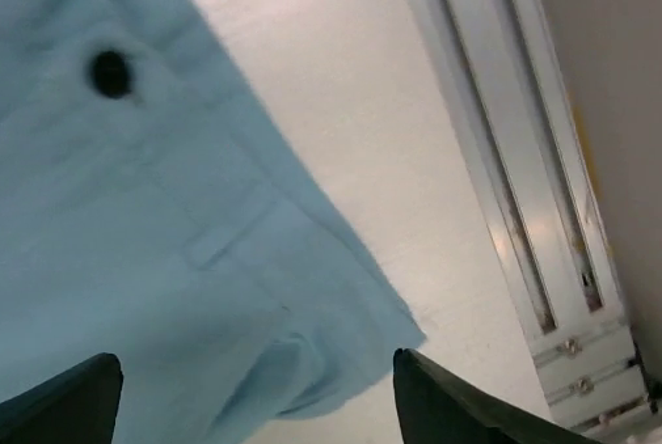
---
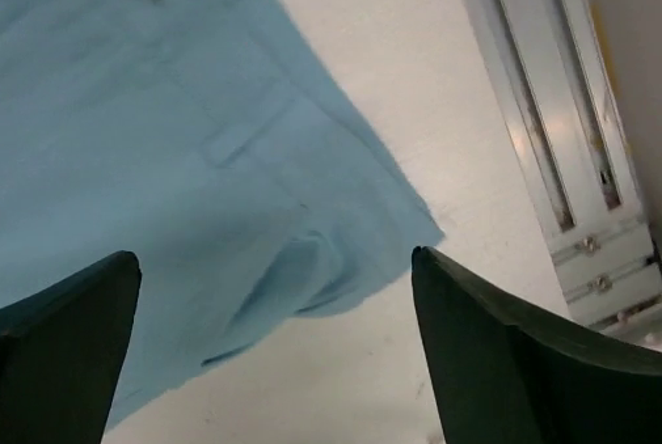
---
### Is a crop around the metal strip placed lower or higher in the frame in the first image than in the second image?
lower

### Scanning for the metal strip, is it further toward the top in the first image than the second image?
no

